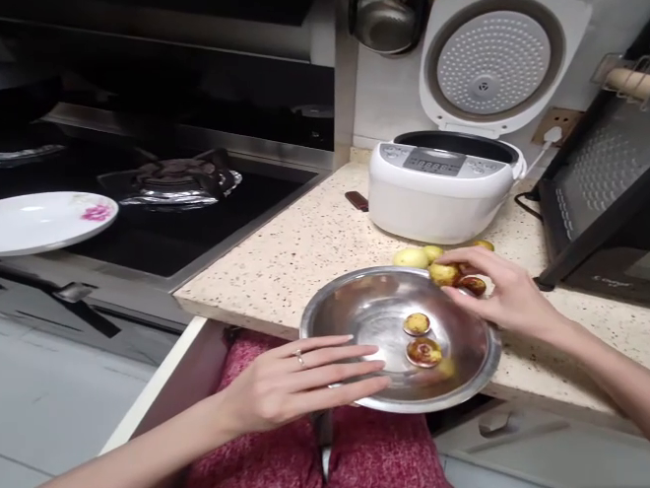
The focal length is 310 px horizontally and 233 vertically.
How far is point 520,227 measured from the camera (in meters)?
0.55

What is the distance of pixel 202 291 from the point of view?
43.0 centimetres

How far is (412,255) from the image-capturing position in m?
0.42

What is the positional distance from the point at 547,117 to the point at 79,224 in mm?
858

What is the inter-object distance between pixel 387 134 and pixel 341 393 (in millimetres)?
719

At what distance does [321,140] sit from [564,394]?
94.3 centimetres

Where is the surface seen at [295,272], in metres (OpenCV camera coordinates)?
(-0.039, 0.053, 0.455)

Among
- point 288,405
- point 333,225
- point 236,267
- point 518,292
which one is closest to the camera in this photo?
point 288,405

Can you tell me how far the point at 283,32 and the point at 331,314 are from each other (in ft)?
2.13

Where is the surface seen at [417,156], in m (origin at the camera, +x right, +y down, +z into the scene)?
(0.125, -0.159, 0.408)

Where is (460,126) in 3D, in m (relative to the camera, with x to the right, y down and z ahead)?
(0.261, -0.302, 0.566)

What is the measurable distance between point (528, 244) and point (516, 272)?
30.8cm

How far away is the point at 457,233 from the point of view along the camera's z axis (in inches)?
18.28

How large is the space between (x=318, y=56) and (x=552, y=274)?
24.59 inches

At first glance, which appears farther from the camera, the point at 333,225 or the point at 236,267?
the point at 333,225

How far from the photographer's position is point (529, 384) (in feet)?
0.96

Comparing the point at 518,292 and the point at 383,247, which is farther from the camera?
the point at 383,247

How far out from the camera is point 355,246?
19.85 inches

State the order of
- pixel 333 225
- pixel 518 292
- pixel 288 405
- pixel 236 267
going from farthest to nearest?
1. pixel 333 225
2. pixel 236 267
3. pixel 518 292
4. pixel 288 405

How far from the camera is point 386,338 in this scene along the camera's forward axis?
1.158ft

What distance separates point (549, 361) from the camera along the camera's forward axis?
0.31m

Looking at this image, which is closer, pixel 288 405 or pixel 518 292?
pixel 288 405

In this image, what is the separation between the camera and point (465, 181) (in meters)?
0.38
